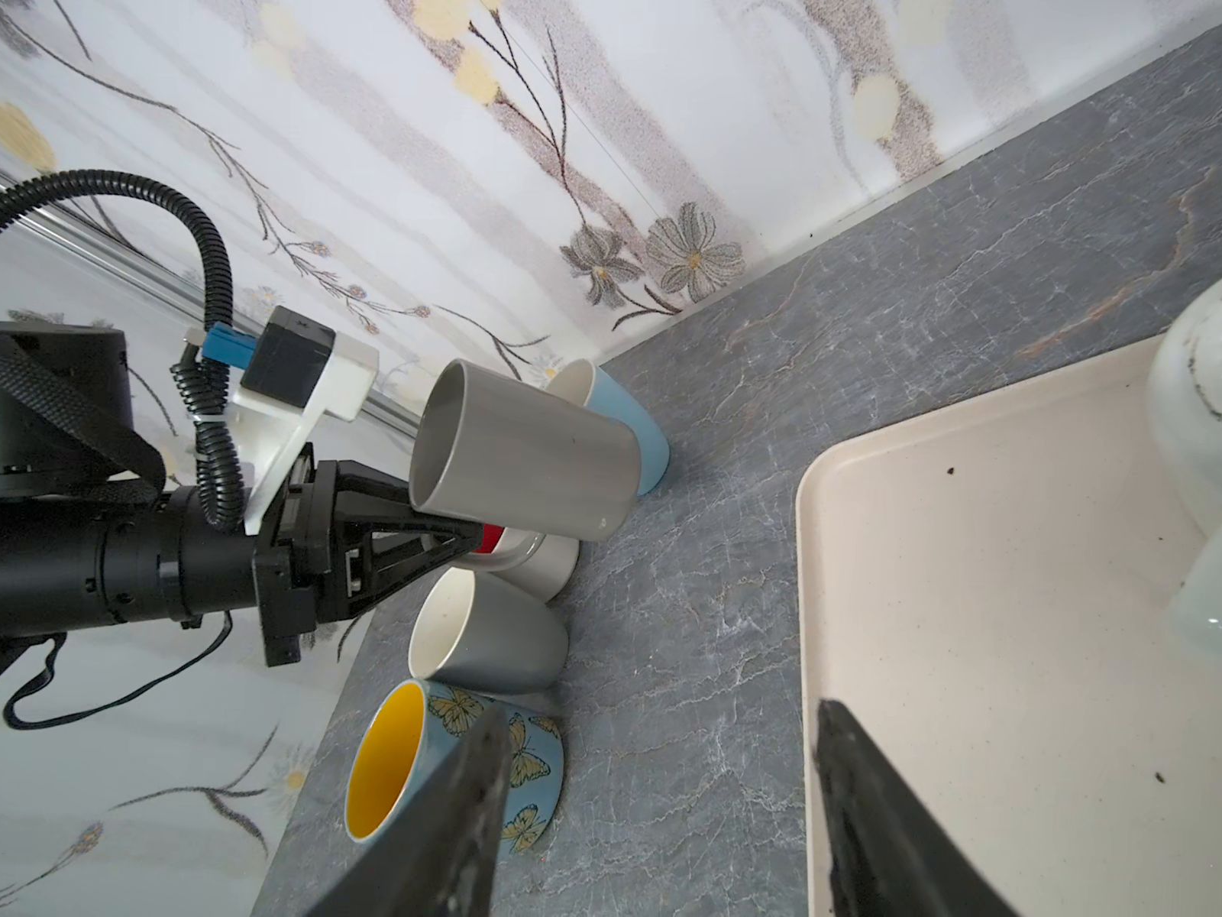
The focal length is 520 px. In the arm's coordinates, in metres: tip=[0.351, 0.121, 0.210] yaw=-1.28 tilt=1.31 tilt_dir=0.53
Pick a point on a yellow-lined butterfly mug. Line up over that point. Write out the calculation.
Yellow-lined butterfly mug: pixel (426, 714)
Going straight down, the gripper lands at: (996, 849)
Offset right in the image: about -0.262 m
Offset up in the image: about 0.074 m
Image right, in the arm's axes = (cos(yaw), sin(yaw)) = (cos(-1.28), sin(-1.28)) = (0.287, -0.958)
Image up, in the arm's axes = (-sin(yaw), cos(yaw)) = (0.958, 0.287)
Move = offset right * image right + offset up * image up = -0.262 * (0.287, -0.958) + 0.074 * (0.958, 0.287) = (-0.004, 0.272) m
Goal = tip + move = (0.351, 0.121) + (-0.004, 0.272) = (0.347, 0.393) m
Length of the move = sqrt((-0.004)^2 + 0.272^2) = 0.272 m
Lined up before the move (within 0.02 m)? 0.272 >= 0.02, so no
